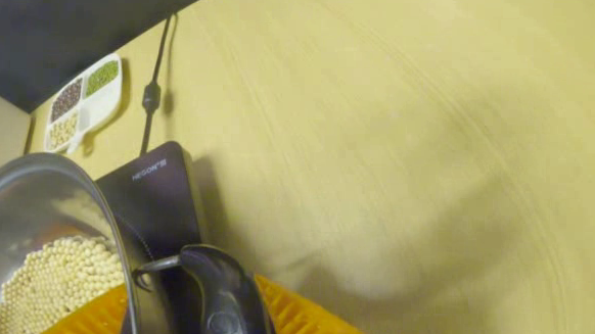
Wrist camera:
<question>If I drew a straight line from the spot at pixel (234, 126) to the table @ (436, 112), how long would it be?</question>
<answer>~18.0 cm</answer>
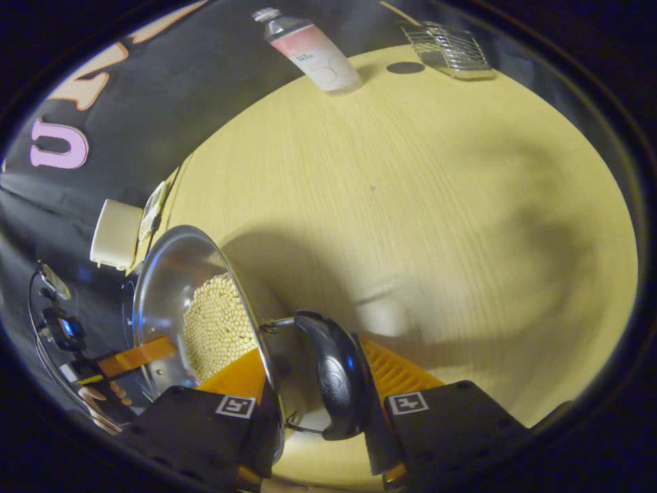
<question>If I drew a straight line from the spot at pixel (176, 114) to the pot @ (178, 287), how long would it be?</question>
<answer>~41.1 cm</answer>
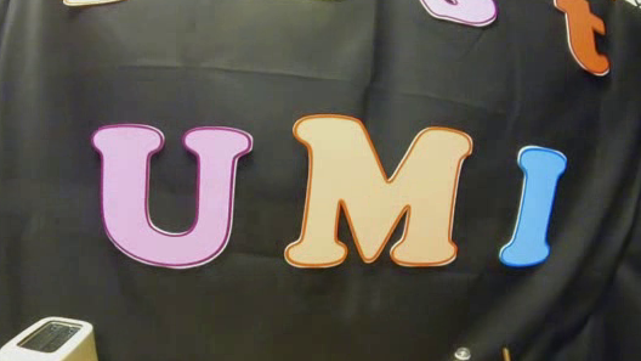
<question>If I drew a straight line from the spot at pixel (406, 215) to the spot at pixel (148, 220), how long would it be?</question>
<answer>~47.9 cm</answer>
